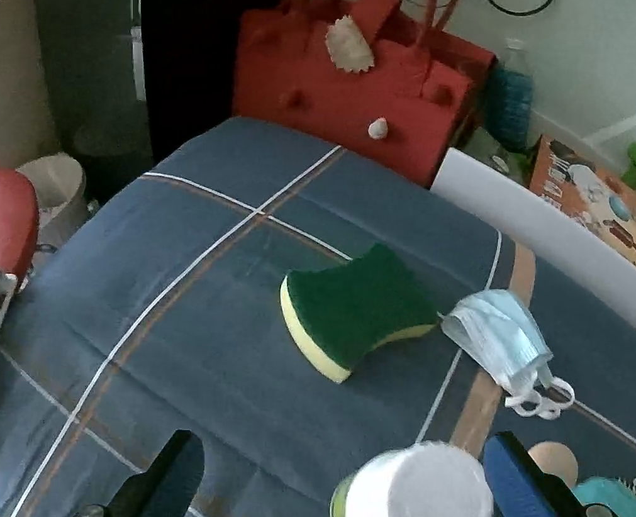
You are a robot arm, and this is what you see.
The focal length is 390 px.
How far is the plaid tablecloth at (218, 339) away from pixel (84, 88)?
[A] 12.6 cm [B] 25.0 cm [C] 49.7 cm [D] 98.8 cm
C
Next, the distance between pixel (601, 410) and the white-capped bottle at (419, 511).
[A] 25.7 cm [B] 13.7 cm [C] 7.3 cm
A
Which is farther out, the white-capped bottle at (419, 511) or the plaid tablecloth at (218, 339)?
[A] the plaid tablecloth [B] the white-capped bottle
A
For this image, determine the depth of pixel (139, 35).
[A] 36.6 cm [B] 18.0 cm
A
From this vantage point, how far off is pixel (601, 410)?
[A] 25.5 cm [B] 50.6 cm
A
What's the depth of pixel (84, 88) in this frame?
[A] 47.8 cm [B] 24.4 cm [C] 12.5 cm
A
